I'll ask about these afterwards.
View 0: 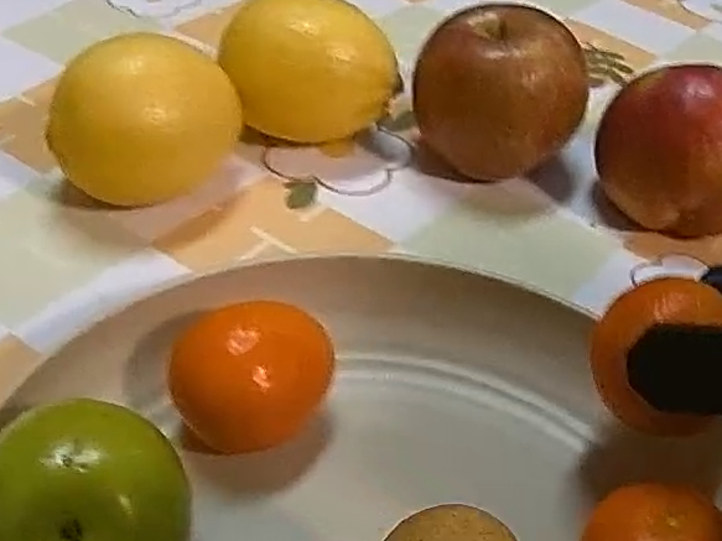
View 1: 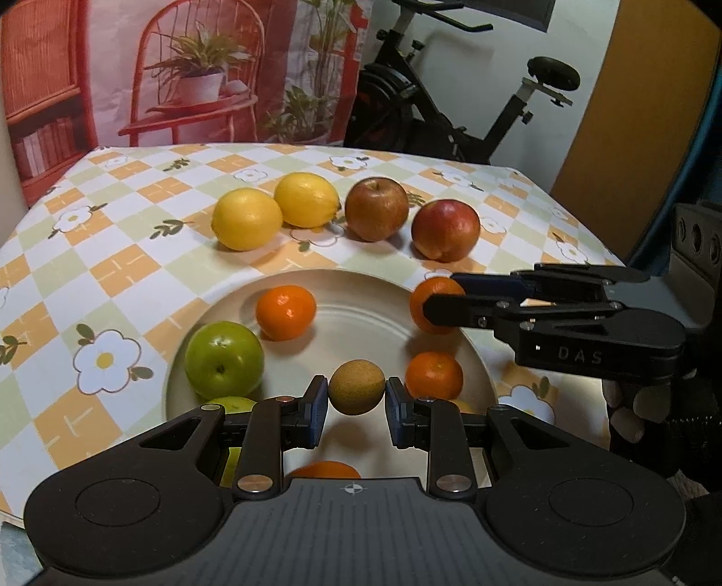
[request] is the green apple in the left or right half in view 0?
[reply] left
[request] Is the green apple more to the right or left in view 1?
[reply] left
